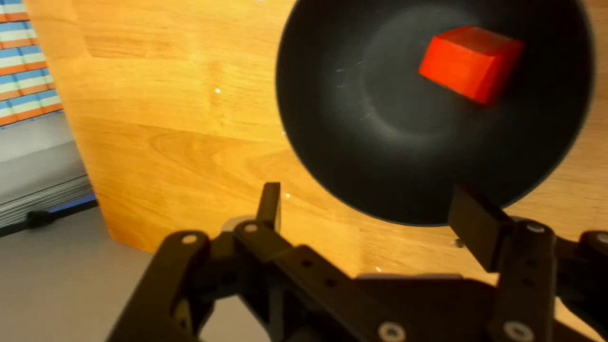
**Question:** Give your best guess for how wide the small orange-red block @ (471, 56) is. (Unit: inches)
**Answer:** 2.0 inches

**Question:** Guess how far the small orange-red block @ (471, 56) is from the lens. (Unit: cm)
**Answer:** 19.9 centimeters

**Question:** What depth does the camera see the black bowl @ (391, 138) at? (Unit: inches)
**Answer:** 10.8 inches

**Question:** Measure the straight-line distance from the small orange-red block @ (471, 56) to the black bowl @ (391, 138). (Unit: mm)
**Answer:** 89 millimeters

